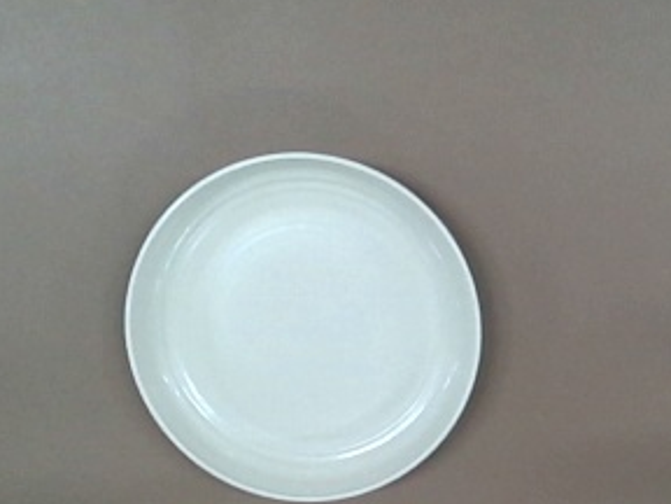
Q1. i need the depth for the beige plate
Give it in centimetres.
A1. 52.0 cm.

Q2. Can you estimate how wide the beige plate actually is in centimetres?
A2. 19.9 cm.

